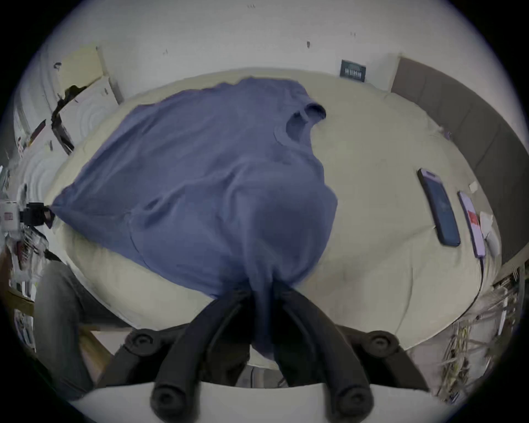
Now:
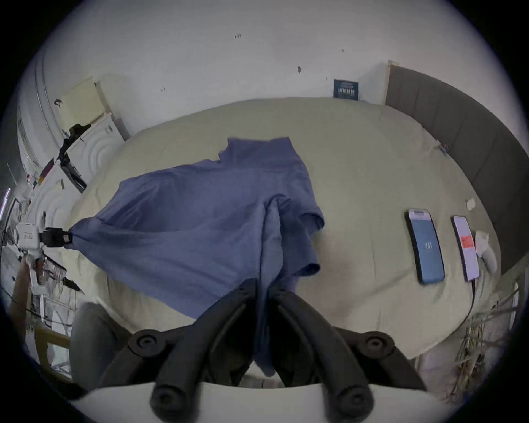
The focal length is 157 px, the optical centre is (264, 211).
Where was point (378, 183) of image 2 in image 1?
[388, 139]
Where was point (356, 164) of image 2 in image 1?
[366, 120]
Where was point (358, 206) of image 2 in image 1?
[371, 150]
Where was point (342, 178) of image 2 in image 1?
[353, 126]
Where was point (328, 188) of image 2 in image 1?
[339, 130]
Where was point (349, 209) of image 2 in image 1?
[363, 150]
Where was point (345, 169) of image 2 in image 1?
[355, 121]
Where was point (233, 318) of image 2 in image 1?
on the gripper
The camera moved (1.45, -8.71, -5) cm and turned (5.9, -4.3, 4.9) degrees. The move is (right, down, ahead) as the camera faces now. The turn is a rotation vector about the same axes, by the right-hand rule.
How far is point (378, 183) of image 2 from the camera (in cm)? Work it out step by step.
In image 1: (388, 139)
Lens distortion: too large to triangulate
Depth by eye ≈ 28.0 cm
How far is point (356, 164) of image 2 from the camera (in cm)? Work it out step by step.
In image 1: (366, 120)
Lens distortion: too large to triangulate
Depth by eye ≈ 32.1 cm
